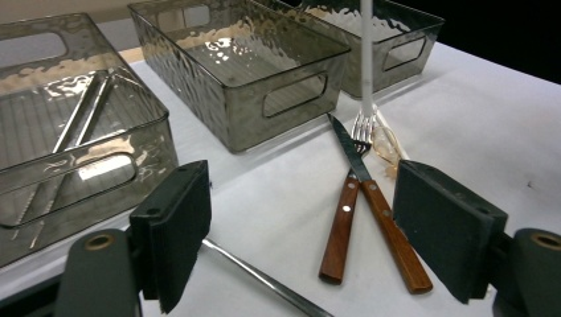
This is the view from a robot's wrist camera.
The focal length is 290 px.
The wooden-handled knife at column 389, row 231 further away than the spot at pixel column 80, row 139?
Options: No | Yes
No
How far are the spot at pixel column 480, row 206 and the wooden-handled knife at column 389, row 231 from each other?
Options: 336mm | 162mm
162mm
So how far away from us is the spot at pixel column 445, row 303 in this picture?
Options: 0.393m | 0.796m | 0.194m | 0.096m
0.194m
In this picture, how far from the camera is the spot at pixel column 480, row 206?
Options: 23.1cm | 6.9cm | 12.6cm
6.9cm
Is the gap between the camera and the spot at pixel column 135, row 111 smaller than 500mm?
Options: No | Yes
Yes
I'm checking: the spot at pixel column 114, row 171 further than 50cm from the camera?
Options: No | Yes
No
